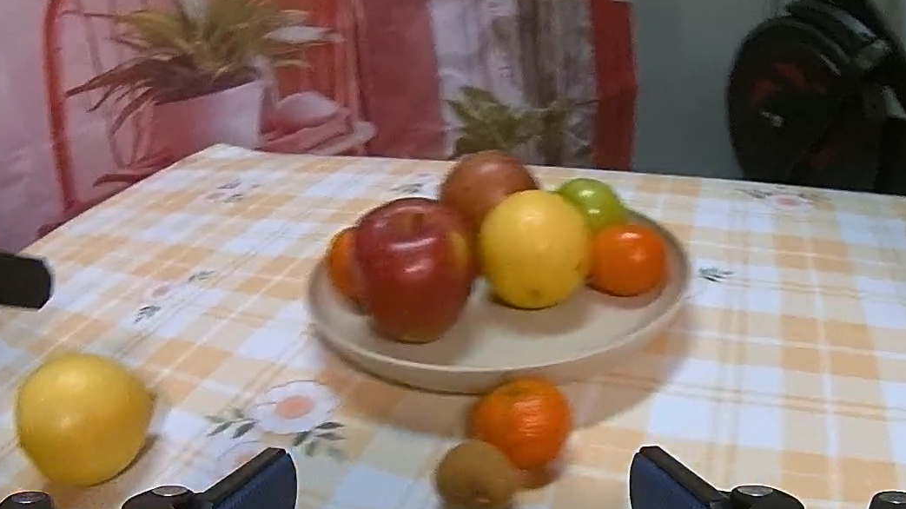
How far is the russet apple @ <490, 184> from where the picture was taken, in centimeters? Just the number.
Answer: 35.3
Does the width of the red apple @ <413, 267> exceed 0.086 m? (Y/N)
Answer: N
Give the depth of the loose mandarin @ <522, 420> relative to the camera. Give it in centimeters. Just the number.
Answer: 22.7
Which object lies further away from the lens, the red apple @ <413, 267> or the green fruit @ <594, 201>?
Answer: green fruit
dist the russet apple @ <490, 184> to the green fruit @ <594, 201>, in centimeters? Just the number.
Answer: 5.8
